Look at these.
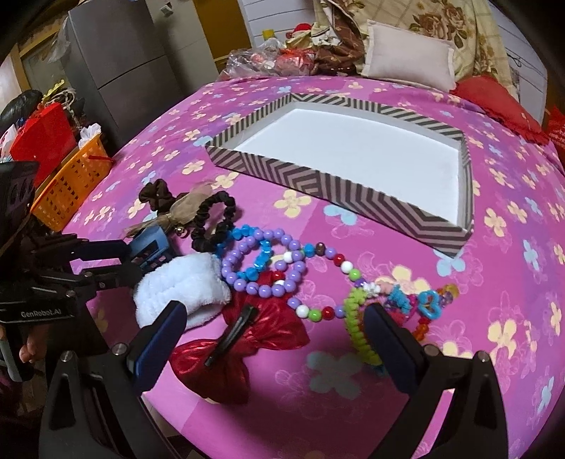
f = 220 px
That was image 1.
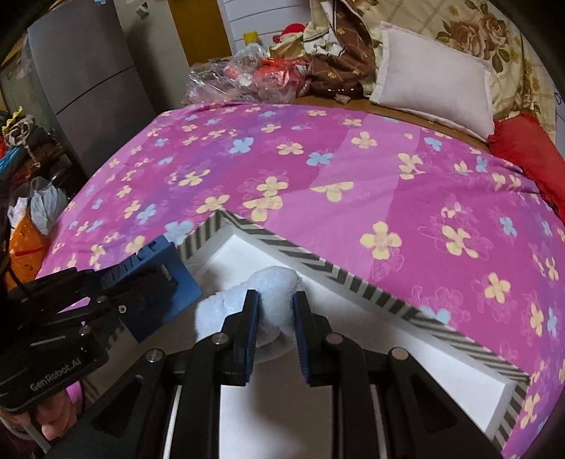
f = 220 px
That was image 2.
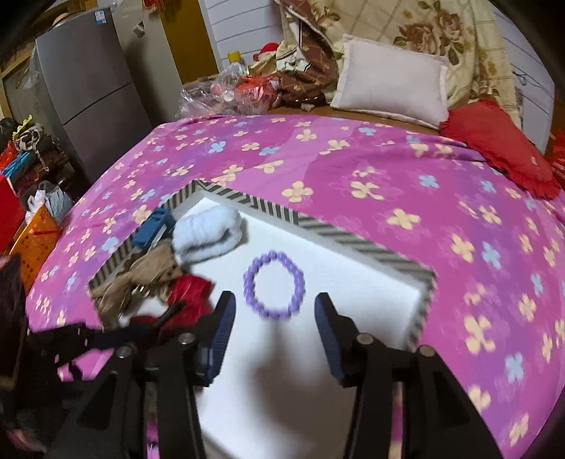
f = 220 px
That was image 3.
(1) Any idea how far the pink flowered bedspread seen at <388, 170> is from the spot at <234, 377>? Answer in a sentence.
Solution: In the real scene, the pink flowered bedspread seen at <388, 170> and the spot at <234, 377> are separated by 344 mm, point to point.
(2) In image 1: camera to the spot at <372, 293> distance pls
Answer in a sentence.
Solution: The camera sees the spot at <372, 293> at a depth of 134 mm.
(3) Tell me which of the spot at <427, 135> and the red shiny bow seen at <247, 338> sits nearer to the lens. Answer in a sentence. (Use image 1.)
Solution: Comparing the spot at <427, 135> and the red shiny bow seen at <247, 338>, the smaller distance from the camera belongs to the red shiny bow seen at <247, 338>.
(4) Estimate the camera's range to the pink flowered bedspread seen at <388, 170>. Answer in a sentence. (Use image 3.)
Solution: From where the picture was taken, the pink flowered bedspread seen at <388, 170> is about 294 mm away.
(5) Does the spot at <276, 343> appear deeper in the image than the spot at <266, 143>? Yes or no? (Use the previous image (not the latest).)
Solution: no
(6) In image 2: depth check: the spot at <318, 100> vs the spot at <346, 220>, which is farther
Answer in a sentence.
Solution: Between the spot at <318, 100> and the spot at <346, 220>, the one lying at greater depth is the spot at <318, 100>.
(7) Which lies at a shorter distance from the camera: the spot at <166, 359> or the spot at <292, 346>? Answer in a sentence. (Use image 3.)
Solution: Of the spot at <166, 359> and the spot at <292, 346>, the one in front from the camera's view is the spot at <166, 359>.
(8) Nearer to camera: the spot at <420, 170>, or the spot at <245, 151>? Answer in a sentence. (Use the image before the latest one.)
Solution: Weighing the spot at <420, 170> against the spot at <245, 151> for camera distance, the nearer is the spot at <420, 170>.
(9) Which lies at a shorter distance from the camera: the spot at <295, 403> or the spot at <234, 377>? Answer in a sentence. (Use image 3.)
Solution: In the depth comparison of the spot at <295, 403> and the spot at <234, 377>, the closer one is the spot at <295, 403>.
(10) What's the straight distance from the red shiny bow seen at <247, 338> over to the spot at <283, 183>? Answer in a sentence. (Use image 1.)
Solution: Going straight from the red shiny bow seen at <247, 338> to the spot at <283, 183> covers 166 mm.
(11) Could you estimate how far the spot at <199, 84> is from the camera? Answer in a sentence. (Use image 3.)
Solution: From the lens, the spot at <199, 84> is about 691 mm away.
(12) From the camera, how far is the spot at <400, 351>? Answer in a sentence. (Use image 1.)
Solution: Measured from the camera, the spot at <400, 351> is 67 mm away.
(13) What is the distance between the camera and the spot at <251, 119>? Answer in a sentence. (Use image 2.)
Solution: Along the camera's viewing axis, the spot at <251, 119> is 420 mm out.
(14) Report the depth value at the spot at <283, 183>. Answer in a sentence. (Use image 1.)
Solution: Judging by eye, the spot at <283, 183> is 235 mm from the camera.
